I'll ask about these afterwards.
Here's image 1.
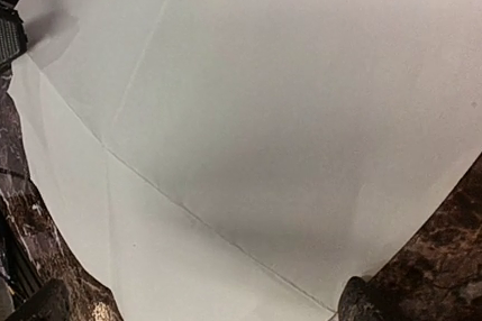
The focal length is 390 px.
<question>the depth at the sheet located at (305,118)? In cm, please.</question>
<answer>roughly 10.5 centimeters</answer>
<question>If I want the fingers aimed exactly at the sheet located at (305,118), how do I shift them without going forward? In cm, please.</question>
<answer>2.8 centimeters right, 3.9 centimeters up</answer>
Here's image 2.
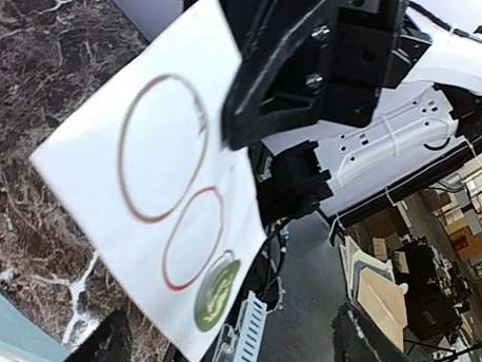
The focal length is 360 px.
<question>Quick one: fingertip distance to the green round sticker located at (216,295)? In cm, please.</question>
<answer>roughly 2.7 centimeters</answer>
